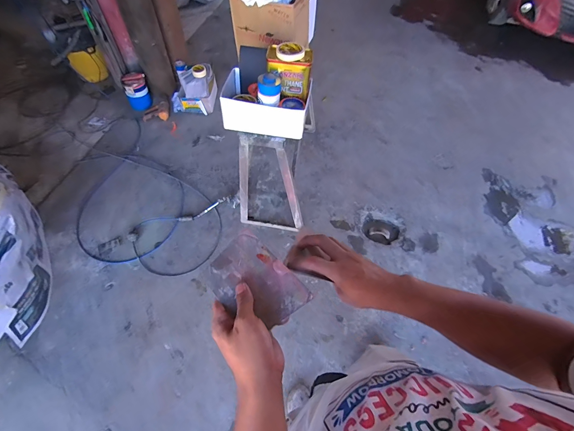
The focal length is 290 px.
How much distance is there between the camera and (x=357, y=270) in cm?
41.1

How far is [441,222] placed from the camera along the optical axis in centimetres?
188.8

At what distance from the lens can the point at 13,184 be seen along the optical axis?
4.314 feet

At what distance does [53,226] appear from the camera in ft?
5.650

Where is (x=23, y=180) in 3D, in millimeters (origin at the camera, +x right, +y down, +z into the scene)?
(-1963, -260, 2098)

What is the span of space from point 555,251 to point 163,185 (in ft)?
8.513

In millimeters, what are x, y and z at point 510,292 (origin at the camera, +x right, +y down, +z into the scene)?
(1281, 441, 1656)

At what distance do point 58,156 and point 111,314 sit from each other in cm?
139.9

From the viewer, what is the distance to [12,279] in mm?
1134

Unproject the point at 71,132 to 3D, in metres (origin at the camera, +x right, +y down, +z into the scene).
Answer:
(-1.732, -0.672, 2.274)

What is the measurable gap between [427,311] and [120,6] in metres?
2.633

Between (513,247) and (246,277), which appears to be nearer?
(246,277)

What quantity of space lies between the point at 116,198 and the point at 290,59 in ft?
4.826

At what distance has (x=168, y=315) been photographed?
144.9 centimetres

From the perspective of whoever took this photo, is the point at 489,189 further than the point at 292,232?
Yes

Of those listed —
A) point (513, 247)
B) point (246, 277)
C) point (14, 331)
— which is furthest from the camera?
point (513, 247)

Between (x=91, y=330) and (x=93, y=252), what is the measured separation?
1.491 ft

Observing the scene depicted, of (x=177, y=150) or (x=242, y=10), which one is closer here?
(x=242, y=10)

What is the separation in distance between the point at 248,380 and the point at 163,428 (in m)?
1.212

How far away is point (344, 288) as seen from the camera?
0.412 metres

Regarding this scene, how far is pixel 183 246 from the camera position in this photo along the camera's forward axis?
1.669 meters

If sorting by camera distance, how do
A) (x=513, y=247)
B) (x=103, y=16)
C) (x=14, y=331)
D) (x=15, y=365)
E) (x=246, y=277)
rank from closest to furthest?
(x=246, y=277)
(x=14, y=331)
(x=15, y=365)
(x=513, y=247)
(x=103, y=16)

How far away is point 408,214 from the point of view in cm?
191.3
